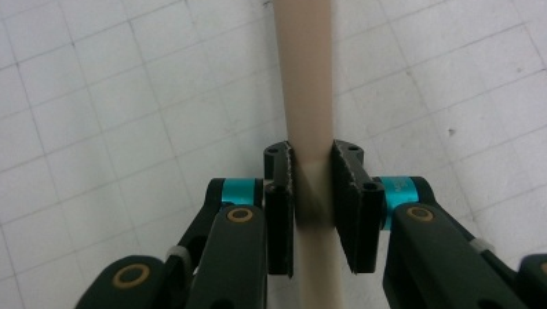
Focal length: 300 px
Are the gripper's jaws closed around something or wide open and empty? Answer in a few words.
Closed around something
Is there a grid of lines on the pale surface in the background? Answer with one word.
Yes
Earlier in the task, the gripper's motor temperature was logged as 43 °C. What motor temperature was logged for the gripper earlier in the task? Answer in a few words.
43 °C
I'd like the distance from the camera to the surface at 419,60.
The depth is 11.4 cm.
How far is the spot at 306,73 located from the surface at 181,208?
Approximately 6.8 cm.
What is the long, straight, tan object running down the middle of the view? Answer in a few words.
A rod or stick
Please report the distance between the lens and the spot at 306,73.
That's 8.6 cm.
